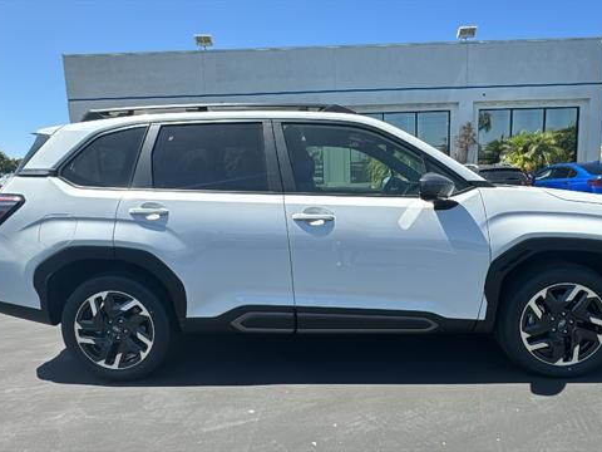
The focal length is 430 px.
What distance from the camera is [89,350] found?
10.5 feet

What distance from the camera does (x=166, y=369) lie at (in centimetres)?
336

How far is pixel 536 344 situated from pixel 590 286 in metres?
0.53

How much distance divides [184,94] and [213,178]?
19902 mm

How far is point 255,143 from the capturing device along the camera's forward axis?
3.05m

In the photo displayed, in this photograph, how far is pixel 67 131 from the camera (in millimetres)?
3271

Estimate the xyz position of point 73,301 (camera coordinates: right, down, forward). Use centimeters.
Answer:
(-160, 54, 312)

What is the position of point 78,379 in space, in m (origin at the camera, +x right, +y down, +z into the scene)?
(-1.65, 1.14, 3.29)

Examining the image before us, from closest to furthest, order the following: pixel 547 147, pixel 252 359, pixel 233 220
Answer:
pixel 233 220, pixel 252 359, pixel 547 147

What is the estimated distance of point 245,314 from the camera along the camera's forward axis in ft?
9.74

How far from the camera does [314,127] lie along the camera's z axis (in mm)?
3074

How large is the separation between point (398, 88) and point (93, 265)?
19021 mm

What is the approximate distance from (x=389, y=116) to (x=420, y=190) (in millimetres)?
18537

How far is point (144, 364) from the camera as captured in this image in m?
3.14

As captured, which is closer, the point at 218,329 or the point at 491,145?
the point at 218,329

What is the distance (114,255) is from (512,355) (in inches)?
112

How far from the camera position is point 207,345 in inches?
151

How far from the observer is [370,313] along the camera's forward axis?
288cm

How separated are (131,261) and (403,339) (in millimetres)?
2348

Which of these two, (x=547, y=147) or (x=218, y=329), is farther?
(x=547, y=147)

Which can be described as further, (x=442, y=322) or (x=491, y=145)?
(x=491, y=145)

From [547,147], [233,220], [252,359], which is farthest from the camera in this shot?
[547,147]

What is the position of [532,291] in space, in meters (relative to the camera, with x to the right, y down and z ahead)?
(1.56, 0.44, 2.80)
